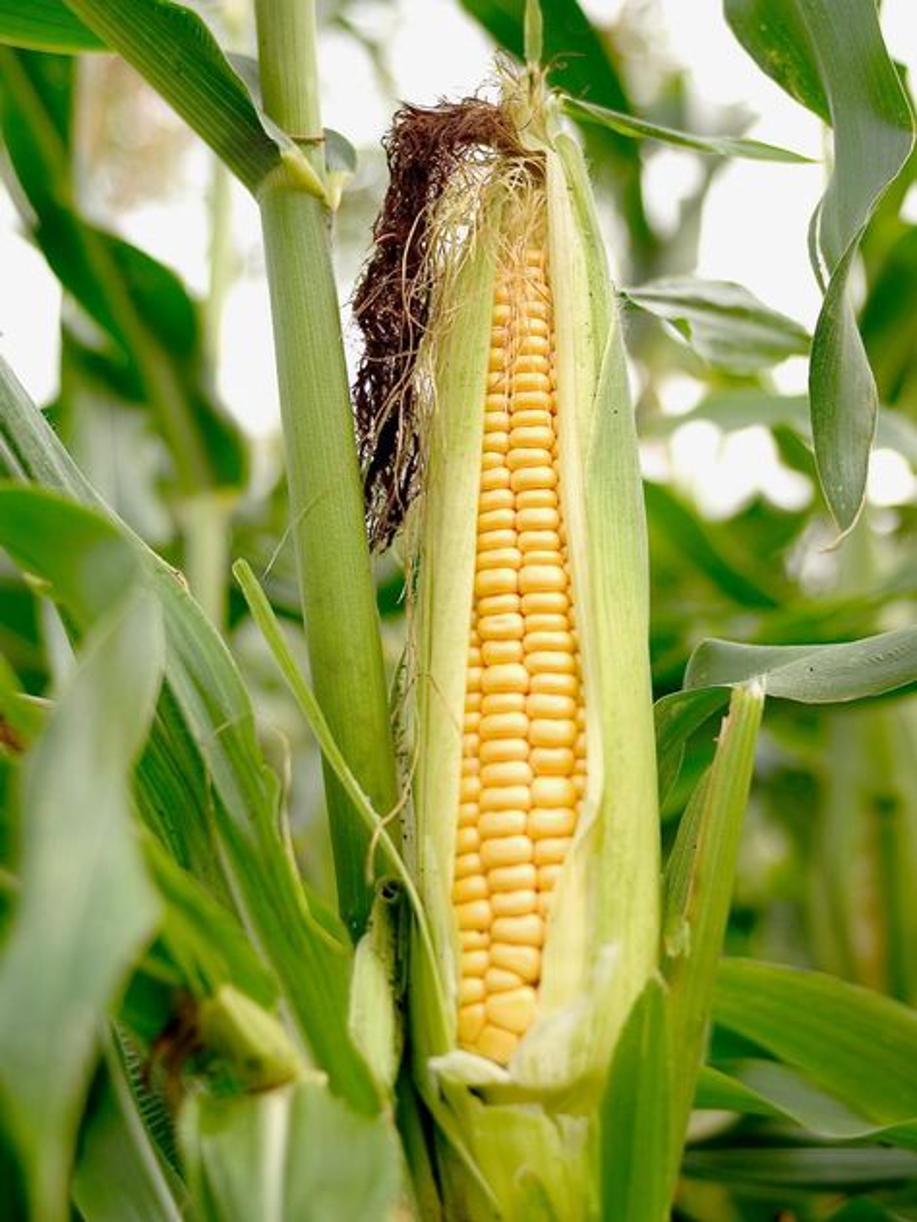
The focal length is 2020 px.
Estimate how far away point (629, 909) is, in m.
0.408
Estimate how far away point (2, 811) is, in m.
0.411
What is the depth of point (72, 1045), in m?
0.295
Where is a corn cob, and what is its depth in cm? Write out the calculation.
Location: (511, 635)
Opposite edges: (488, 109), (527, 1215)
Span in the image = √((527 − 488)² + (1215 − 109)²) = 1107 px
True span ≈ 24.0 cm
Depth = focal length × true span ÷ span in the image = 2020 × 24.0 ÷ 1107 = 43.8 cm
